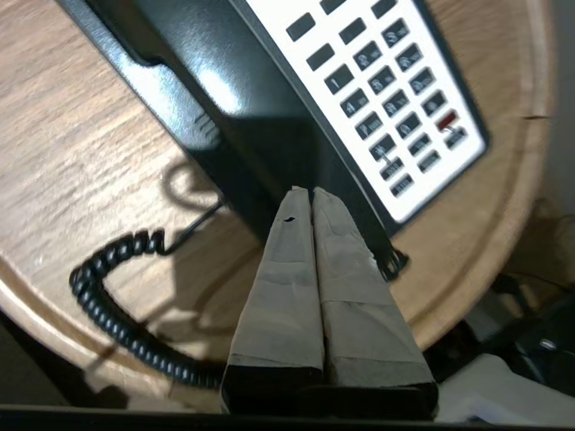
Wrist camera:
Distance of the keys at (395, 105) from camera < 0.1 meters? no
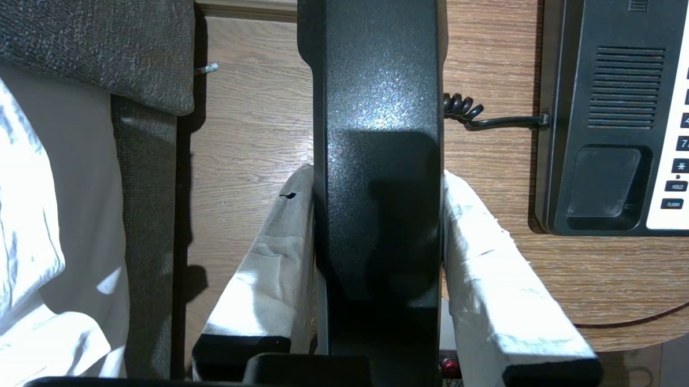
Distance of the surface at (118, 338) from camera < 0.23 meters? no
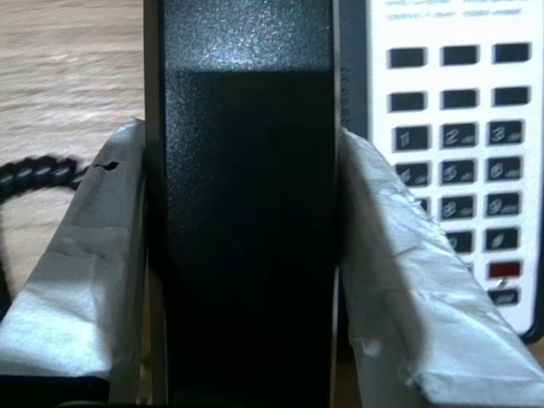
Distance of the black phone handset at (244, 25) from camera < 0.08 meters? no
